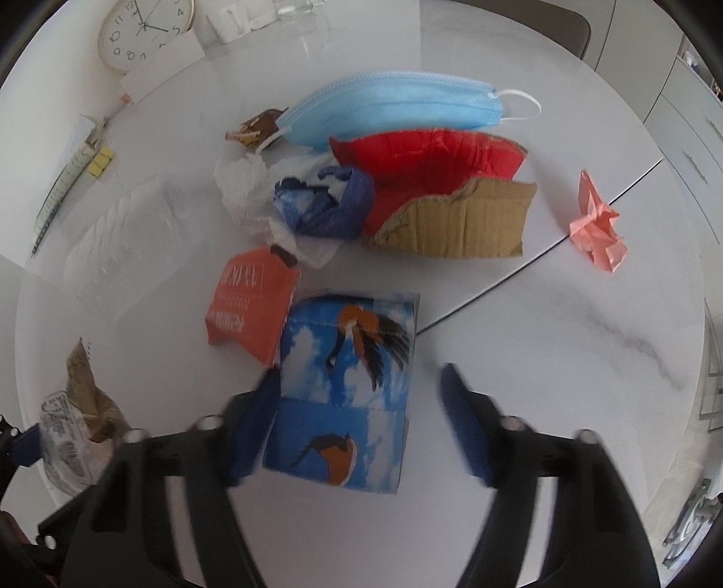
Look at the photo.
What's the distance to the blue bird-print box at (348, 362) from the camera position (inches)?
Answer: roughly 3.8 in
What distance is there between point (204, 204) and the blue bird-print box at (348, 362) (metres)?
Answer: roughly 0.174 m
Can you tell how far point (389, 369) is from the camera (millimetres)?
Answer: roughly 94 mm
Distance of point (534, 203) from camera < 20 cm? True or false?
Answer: true
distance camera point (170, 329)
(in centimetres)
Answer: roughly 15.3 cm
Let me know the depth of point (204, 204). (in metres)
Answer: roughly 0.183 m
